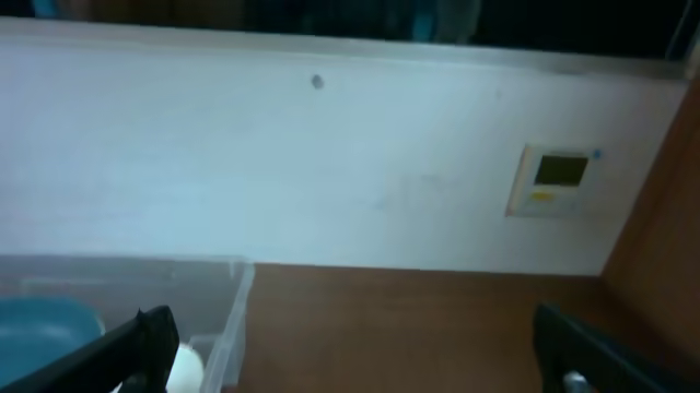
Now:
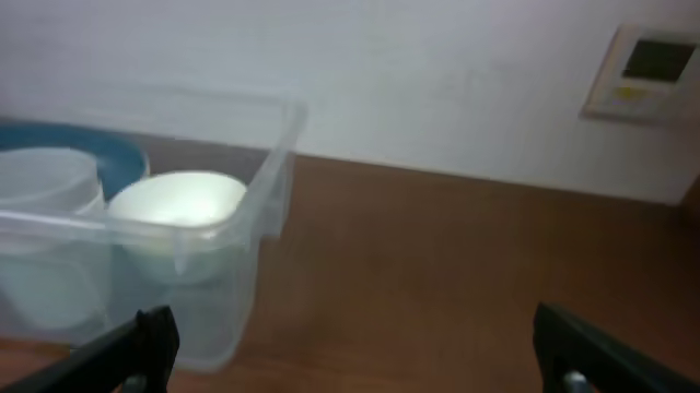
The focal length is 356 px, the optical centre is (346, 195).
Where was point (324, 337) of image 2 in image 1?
out of view
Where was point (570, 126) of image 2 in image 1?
[497, 223]
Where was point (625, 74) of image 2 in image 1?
[536, 182]
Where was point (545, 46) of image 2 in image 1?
[466, 162]
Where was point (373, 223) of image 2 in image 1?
[323, 350]
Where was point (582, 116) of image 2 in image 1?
[506, 215]
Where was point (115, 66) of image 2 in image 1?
[66, 199]
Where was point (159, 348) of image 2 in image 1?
on the gripper
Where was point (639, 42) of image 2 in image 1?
[543, 156]
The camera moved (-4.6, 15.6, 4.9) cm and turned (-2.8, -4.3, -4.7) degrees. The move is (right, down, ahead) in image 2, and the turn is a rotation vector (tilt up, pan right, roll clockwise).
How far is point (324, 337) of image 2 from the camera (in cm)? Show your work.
Match in image 1: out of view, so can't triangulate
Depth: about 29.7 cm
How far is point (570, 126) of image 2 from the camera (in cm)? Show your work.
Match in image 1: (497, 223)
Lens distortion: small
With the camera's turn undone = (497, 223) rotated by (2.8, 4.3, 4.7) degrees = (527, 220)
Parallax in y = 220 - 126 = 94 px
Pixels from centre = 220 - 195 = 25 px
Depth = (focal length * move down - pixels from centre * move ahead) / parallax = (356 * 15.6 - 25 * 4.9) / 94 = (5553.6 - 122.5) / 94 = 5431.1 / 94 = 57.8 cm
